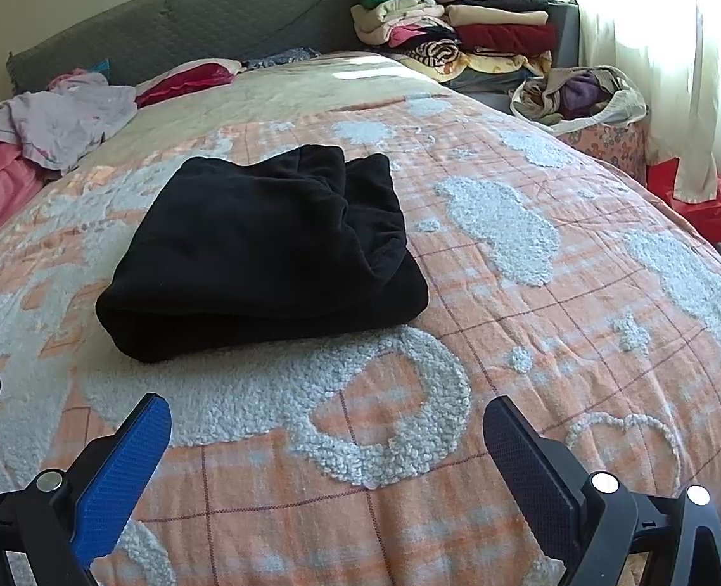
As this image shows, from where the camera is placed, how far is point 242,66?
155.0 cm

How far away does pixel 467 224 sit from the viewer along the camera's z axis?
1.030 feet

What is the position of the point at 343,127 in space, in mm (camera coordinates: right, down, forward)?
(-25, -268, 589)

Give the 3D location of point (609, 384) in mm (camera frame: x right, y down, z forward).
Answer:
(145, 52, 187)

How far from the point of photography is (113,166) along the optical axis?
2.174 ft

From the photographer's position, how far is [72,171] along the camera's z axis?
28.86 inches

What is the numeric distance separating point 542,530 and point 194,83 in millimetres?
1699

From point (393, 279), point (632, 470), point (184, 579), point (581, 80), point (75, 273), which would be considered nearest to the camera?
point (184, 579)

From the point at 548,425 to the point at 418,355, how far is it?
84 millimetres

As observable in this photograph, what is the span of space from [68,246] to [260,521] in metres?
0.428

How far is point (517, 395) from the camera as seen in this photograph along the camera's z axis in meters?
0.190

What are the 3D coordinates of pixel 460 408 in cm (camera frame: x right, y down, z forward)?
(5.2, 5.9, 19.0)

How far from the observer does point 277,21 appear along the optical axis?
5.342 feet

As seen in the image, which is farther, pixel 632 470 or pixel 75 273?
pixel 75 273

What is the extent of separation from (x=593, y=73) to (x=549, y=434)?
159.0 centimetres

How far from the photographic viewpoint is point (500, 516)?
0.489 ft

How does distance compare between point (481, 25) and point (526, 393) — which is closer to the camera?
point (526, 393)

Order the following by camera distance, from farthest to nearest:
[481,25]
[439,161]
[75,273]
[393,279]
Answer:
1. [481,25]
2. [439,161]
3. [75,273]
4. [393,279]

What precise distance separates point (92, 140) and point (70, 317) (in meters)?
0.886

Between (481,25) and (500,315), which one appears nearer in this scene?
(500,315)

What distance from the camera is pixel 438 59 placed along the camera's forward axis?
137.9 centimetres

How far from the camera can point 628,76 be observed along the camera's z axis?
1139 millimetres

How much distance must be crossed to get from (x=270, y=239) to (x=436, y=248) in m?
0.128
